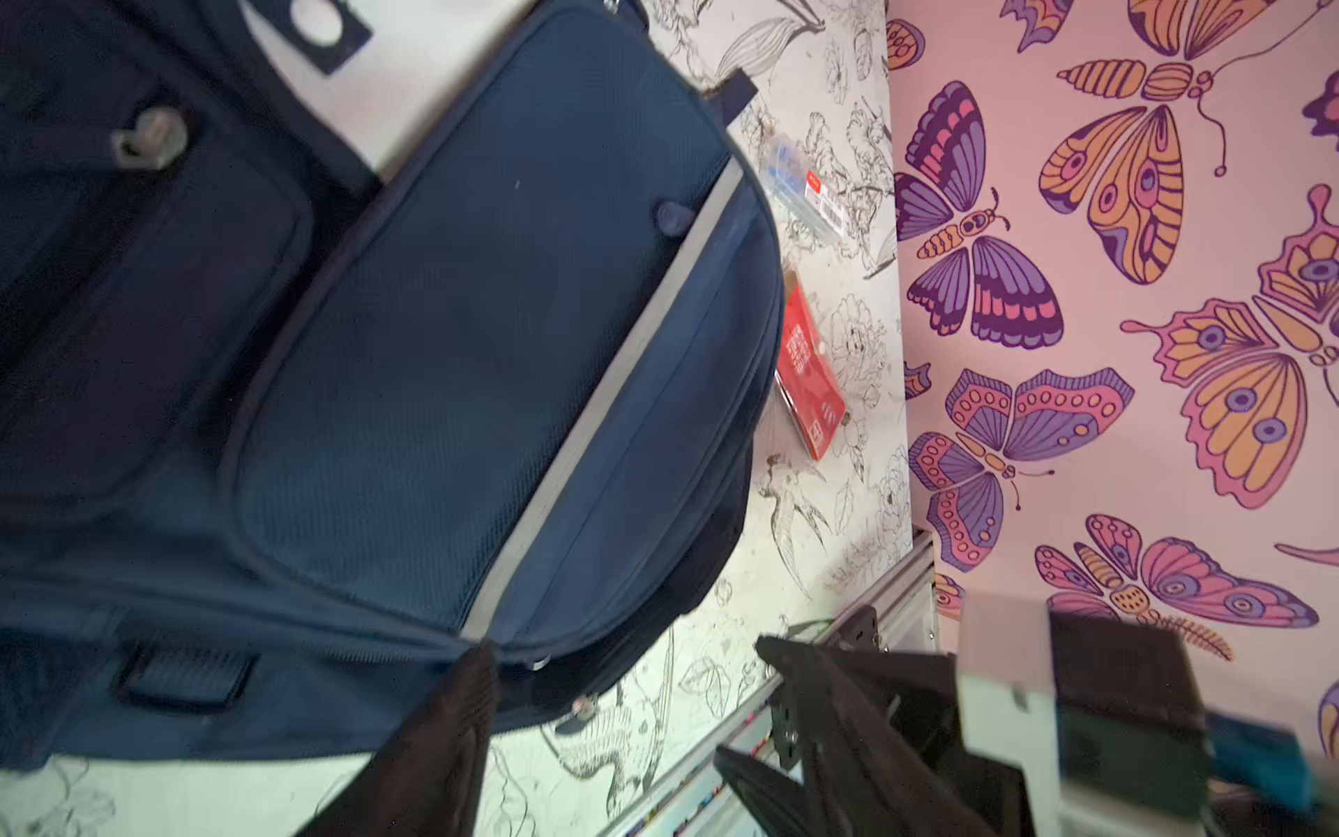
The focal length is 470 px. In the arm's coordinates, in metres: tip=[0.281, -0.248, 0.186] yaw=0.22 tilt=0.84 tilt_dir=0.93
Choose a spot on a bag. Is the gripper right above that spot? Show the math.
Bag: at (365, 446)
Where the gripper would land: (450, 563)
Gap right in the picture ≈ -0.028 m
Gap up in the picture ≈ 0.041 m
Picture right, in the arm's axes = (cos(yaw), sin(yaw)) = (cos(0.22), sin(0.22)) = (0.976, 0.218)
Picture up, in the arm's axes = (-sin(yaw), cos(yaw)) = (-0.218, 0.976)
Move = gap right × picture right + gap up × picture up = -0.028 × (0.976, 0.218) + 0.041 × (-0.218, 0.976) = (-0.036, 0.034) m
New position = tip + move = (0.281, -0.248) + (-0.036, 0.034) = (0.245, -0.214) m
Distance to move = √((-0.036)² + 0.034²) = 0.050 m
Lined up (within 0.02 m)? 0.050 ≥ 0.02, so no
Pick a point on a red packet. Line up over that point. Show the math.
Red packet: at (806, 379)
Where the gripper would land: (450, 563)
Gap right in the picture ≈ 0.349 m
Gap up in the picture ≈ 0.092 m
Picture right, in the arm's axes = (cos(yaw), sin(yaw)) = (cos(0.22), sin(0.22)) = (0.976, 0.218)
Picture up, in the arm's axes = (-sin(yaw), cos(yaw)) = (-0.218, 0.976)
Move = gap right × picture right + gap up × picture up = 0.349 × (0.976, 0.218) + 0.092 × (-0.218, 0.976) = (0.321, 0.166) m
New position = tip + move = (0.281, -0.248) + (0.321, 0.166) = (0.602, -0.082) m
Distance to move = √(0.321² + 0.166²) = 0.361 m
Lined up already (within 0.02 m)? 0.361 ≥ 0.02, so no
